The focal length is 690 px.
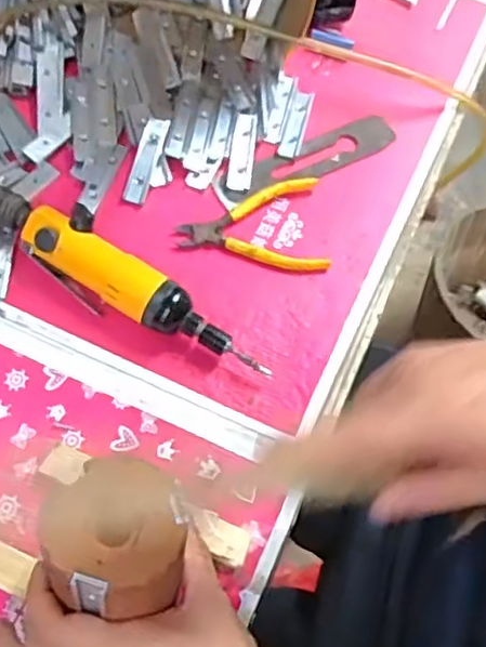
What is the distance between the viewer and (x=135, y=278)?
0.51 metres

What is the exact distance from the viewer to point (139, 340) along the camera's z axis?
0.52 m

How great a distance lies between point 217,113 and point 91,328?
233 mm

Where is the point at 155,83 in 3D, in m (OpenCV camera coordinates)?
(-0.078, -0.210, 0.618)

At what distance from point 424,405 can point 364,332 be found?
195 mm

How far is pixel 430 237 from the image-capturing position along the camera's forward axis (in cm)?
131.7

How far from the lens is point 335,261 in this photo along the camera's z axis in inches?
22.49

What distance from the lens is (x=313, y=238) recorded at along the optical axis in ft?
1.90

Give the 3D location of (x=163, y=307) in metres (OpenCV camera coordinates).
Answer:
(-0.058, -0.011, 0.506)

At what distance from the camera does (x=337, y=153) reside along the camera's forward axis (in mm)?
618

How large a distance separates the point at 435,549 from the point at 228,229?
289 millimetres

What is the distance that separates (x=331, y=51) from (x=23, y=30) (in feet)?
0.89

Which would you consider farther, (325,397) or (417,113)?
(417,113)

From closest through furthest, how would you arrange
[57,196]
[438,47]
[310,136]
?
[57,196] < [310,136] < [438,47]

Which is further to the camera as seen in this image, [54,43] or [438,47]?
[438,47]

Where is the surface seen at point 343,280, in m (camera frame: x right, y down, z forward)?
(0.080, -0.034, 0.563)

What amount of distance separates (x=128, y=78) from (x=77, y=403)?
0.985ft

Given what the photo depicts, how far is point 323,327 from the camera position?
538mm

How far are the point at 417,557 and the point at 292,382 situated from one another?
151mm

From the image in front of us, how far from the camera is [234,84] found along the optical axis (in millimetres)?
628

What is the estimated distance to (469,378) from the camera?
1.209ft

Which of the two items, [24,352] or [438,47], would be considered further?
[438,47]

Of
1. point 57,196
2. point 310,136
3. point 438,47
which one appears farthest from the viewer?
point 438,47
